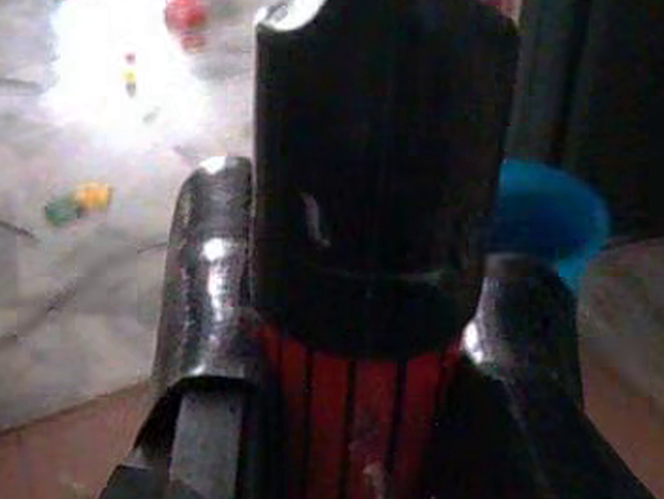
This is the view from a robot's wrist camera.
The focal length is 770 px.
Between the surface at column 606, row 23 and the surface at column 343, row 257, which is nearer the lens?
The surface at column 343, row 257
How far are the surface at column 343, row 257 and the red handle at column 348, row 494 from each other? No need to be exact. Write numbers in words.
One inch
Is the red handle at column 348, row 494 nearer the camera than the surface at column 132, row 311, or is it the reverse?
The red handle at column 348, row 494
What's the camera's distance to the surface at column 266, row 179? No need to be exact. Write numbers in words.
Three inches
Depth to the surface at column 392, row 473, please. No need to be exact. Write numbers in words.
Three inches
Under 1 inch from the camera, the surface at column 332, row 234? (yes/no)
No
Does the surface at column 258, row 40 lie beyond 5.8 inches of the camera? (yes/no)
No
